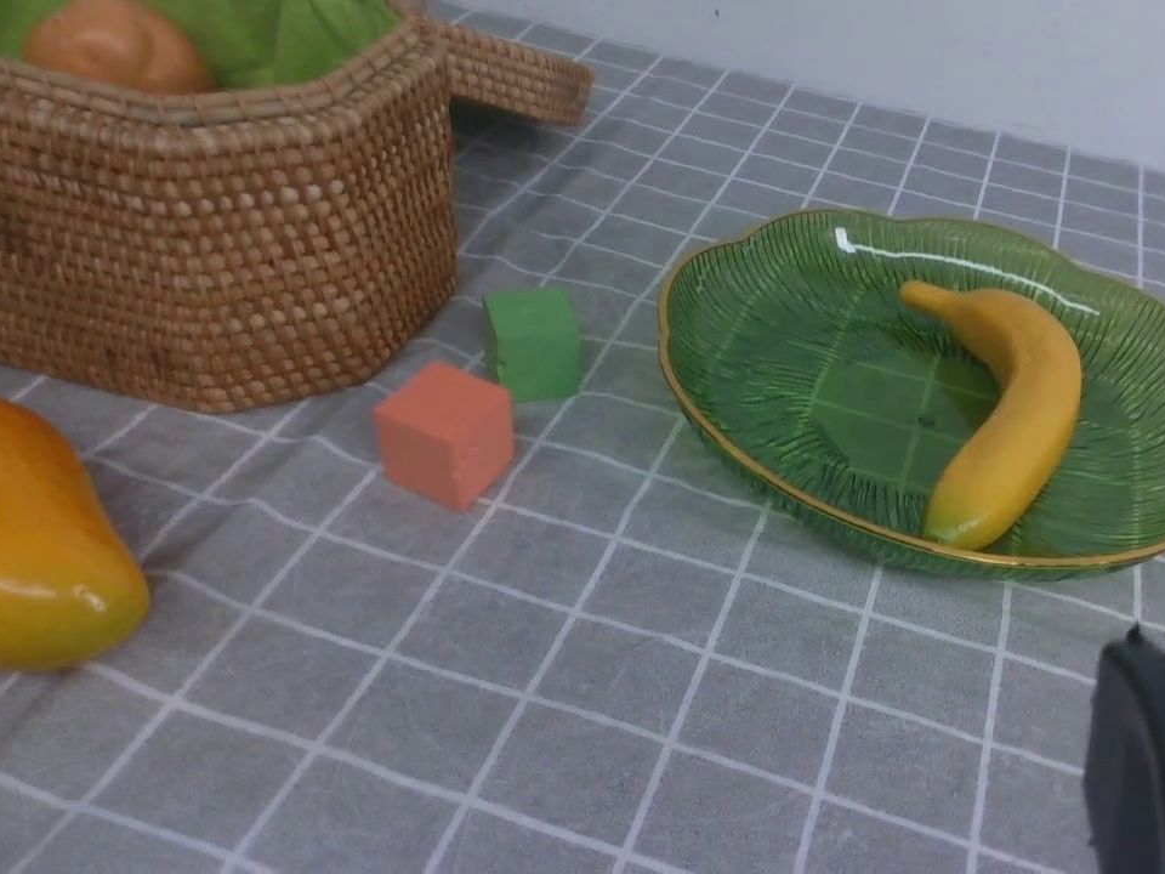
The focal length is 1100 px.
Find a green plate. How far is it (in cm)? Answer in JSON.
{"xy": [833, 390], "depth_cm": 50.7}
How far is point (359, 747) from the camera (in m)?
0.334
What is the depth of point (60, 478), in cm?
34.4
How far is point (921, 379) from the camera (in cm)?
52.2
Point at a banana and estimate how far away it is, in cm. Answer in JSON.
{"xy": [1005, 329], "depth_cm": 50.5}
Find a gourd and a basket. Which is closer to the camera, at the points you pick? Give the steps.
Gourd: at (39, 580), depth ≈ 31.5 cm
Basket: at (195, 244), depth ≈ 39.0 cm
Depths: 31.5 < 39.0
Closer to the camera: gourd
